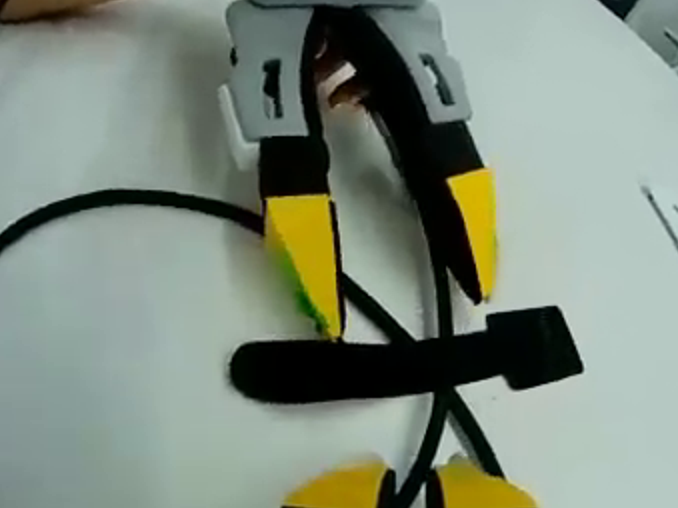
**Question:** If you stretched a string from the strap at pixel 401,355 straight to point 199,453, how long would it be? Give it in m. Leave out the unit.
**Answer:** 0.078

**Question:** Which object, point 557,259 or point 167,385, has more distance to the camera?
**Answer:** point 557,259

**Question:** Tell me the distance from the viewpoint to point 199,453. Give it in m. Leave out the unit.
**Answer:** 0.114

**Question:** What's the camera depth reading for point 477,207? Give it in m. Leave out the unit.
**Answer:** 0.150

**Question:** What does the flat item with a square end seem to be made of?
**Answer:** Soft fabric, like Velcro

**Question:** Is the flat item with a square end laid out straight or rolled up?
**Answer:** Laid out nearly straight

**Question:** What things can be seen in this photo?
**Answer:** A black strap, a black cable and grey and black gripper fingers with yellow tips are in view over a white surface.

